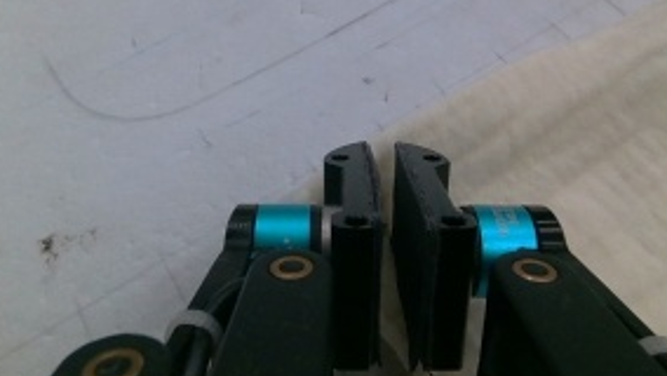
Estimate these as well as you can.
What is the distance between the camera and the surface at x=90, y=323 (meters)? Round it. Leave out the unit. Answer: 0.11
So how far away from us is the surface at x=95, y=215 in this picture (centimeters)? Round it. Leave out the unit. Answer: 12
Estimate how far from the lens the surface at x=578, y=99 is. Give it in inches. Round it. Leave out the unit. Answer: 5
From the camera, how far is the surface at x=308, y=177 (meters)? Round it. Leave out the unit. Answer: 0.12
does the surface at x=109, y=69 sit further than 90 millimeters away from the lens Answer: Yes
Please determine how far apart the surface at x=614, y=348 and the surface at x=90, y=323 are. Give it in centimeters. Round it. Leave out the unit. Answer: 10
